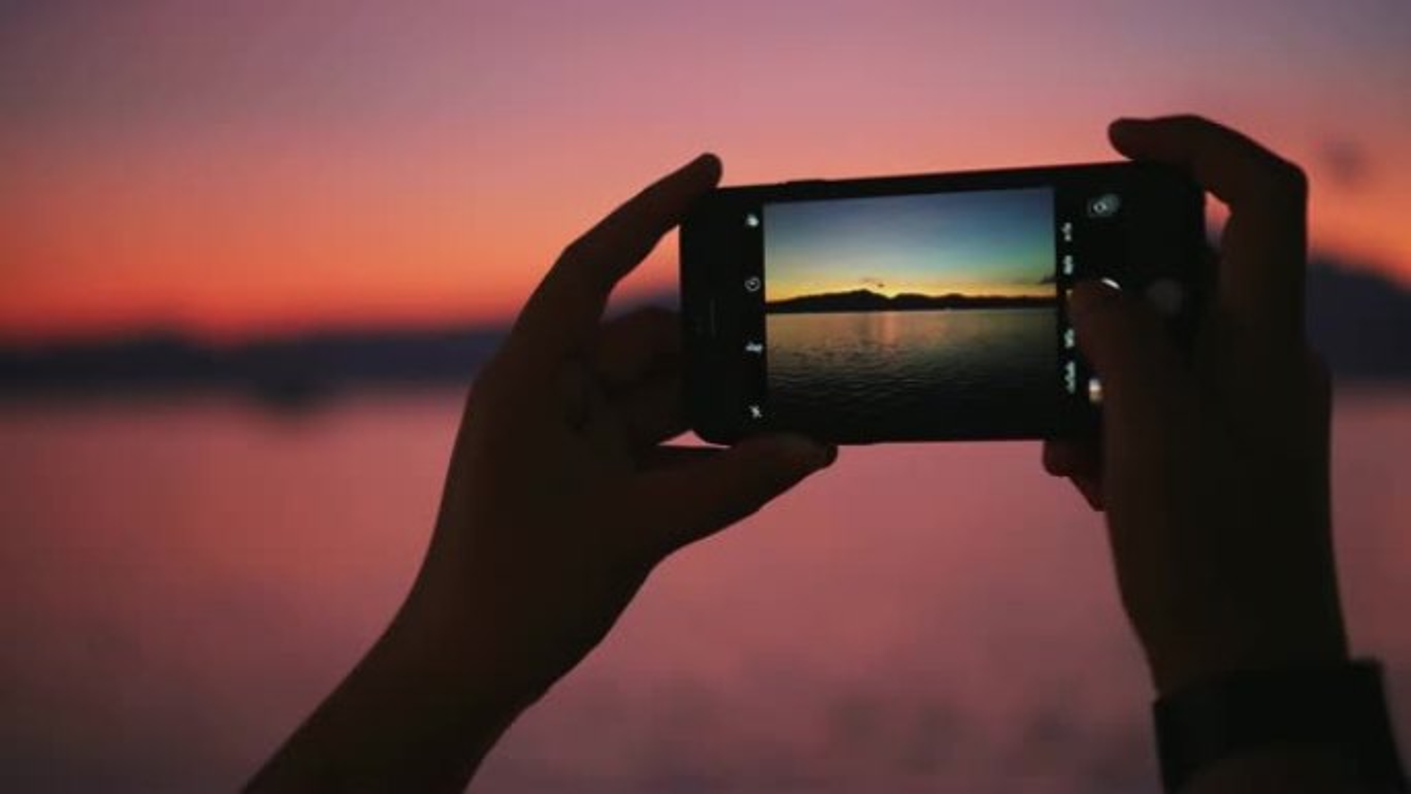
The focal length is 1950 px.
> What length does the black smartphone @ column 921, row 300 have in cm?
14.4 cm end to end.
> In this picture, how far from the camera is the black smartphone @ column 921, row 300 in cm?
54.2 cm or so.
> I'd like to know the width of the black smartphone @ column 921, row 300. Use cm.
Somewhere near 7.3 cm.
